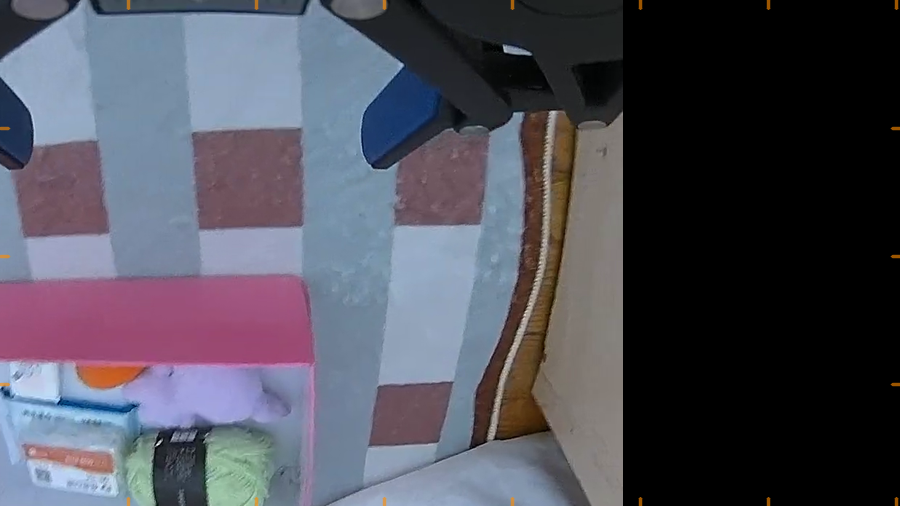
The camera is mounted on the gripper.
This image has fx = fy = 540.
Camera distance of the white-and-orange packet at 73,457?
Around 38.4 cm

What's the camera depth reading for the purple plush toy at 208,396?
Around 38.7 cm

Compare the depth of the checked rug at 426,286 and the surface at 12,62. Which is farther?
The checked rug at 426,286

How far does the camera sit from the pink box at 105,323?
Around 32.0 cm

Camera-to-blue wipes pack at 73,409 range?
Around 40.7 cm

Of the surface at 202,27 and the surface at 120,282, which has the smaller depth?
The surface at 202,27

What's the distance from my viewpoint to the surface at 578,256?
Around 37.4 cm

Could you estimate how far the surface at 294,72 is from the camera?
Around 33.4 cm

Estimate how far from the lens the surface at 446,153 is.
Around 36.2 cm

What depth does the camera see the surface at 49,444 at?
Around 38.1 cm

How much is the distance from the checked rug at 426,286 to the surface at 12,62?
Around 33.6 cm

